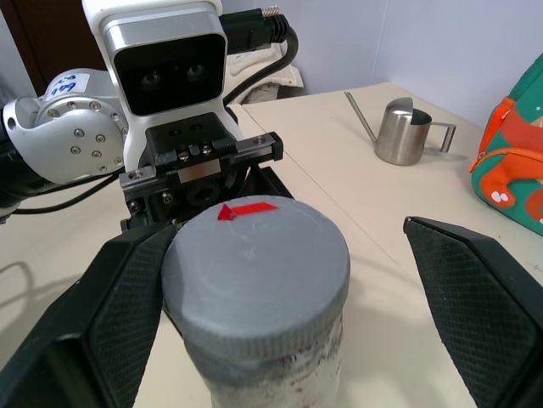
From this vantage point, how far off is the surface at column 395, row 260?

Around 36.4 centimetres.

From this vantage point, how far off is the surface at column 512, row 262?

Around 6.9 centimetres.

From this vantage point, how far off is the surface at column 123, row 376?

Around 6.5 centimetres.

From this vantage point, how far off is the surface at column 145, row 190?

Around 14.1 centimetres.

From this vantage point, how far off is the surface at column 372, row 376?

Around 26.7 centimetres.

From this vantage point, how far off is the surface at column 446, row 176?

Around 50.2 centimetres.

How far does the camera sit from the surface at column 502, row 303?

About 6.2 centimetres from the camera.

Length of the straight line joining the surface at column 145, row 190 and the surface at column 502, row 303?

Approximately 12.6 centimetres.

